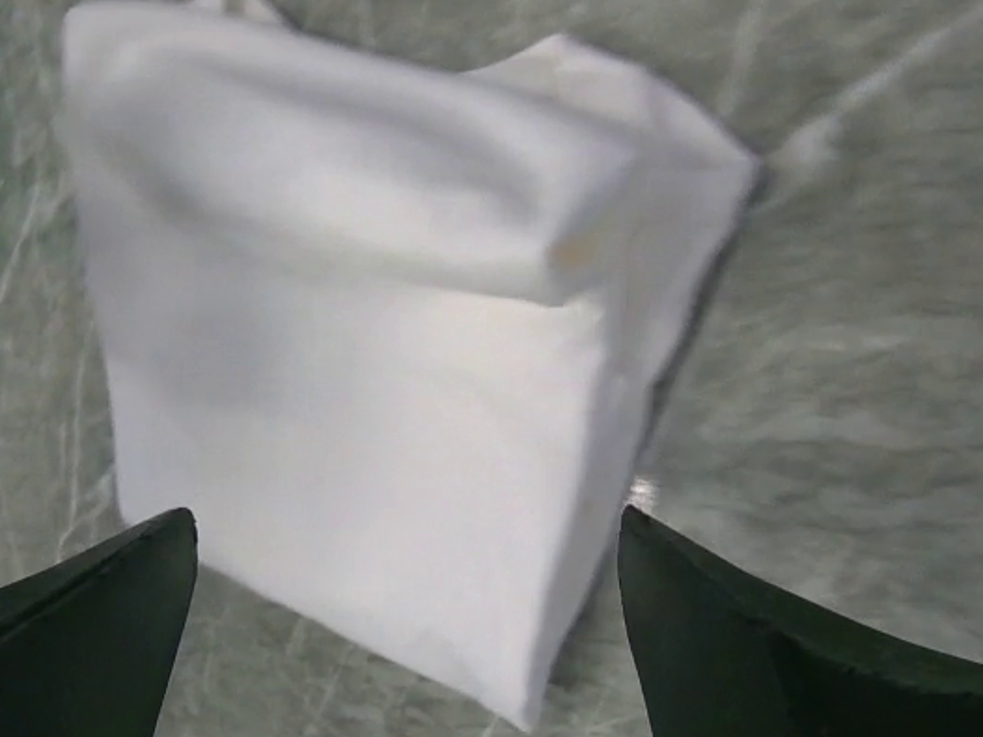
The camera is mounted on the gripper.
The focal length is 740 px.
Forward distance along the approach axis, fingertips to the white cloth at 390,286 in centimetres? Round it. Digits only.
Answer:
13
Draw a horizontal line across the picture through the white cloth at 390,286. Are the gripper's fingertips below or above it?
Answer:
Below
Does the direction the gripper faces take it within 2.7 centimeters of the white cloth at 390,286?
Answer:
Nope
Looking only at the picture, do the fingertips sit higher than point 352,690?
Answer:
Yep
